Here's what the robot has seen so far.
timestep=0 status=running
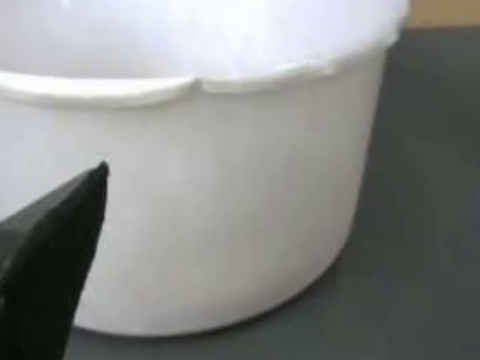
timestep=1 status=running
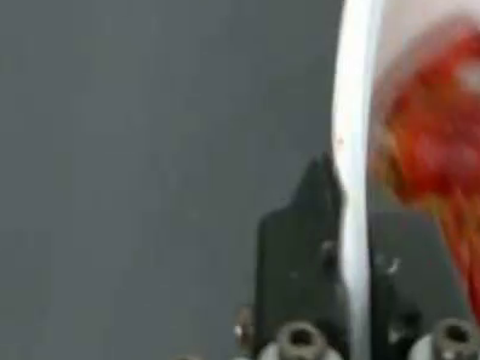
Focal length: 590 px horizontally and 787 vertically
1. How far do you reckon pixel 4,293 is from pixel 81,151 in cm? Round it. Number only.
4
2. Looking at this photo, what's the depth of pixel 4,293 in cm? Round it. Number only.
18
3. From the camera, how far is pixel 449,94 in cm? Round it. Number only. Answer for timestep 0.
44
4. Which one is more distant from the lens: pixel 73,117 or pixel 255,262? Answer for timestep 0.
pixel 255,262
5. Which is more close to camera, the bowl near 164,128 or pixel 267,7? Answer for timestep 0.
bowl near 164,128
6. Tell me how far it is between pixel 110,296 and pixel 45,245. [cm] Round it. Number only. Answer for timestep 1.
2
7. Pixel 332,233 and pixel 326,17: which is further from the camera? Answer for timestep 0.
pixel 326,17
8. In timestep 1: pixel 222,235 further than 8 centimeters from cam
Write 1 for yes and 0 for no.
1
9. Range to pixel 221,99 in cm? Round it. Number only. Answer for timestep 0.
20
